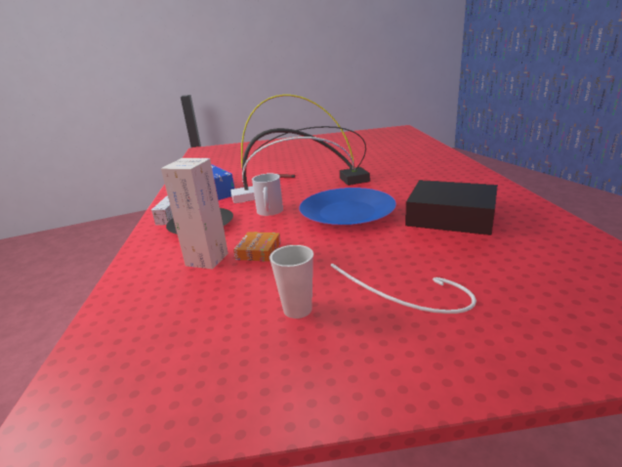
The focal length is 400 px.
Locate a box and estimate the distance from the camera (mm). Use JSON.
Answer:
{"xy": [195, 211], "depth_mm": 792}

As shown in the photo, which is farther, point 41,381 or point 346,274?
point 346,274

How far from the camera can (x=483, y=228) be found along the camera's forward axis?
88.2 centimetres

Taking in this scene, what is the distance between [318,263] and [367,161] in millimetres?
737

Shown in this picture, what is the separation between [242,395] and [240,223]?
579mm

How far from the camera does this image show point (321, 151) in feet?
5.392

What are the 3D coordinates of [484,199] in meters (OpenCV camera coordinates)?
(0.392, -0.076, 0.902)

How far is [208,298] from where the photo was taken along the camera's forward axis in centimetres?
75.0

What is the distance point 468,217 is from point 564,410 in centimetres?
47.6

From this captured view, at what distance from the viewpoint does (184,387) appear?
0.557 meters

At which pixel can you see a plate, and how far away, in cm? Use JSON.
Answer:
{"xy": [348, 205], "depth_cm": 109.3}

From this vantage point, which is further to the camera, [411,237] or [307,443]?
[411,237]

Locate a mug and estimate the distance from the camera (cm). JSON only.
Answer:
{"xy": [268, 194], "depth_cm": 105.8}

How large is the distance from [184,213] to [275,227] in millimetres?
269

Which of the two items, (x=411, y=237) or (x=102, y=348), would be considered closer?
(x=102, y=348)

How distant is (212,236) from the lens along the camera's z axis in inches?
32.96

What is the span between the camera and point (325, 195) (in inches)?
44.79

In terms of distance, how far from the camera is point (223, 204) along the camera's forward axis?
3.894 feet

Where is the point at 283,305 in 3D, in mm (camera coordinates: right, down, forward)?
(-46, 121, 673)

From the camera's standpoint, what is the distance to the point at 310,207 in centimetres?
107.6
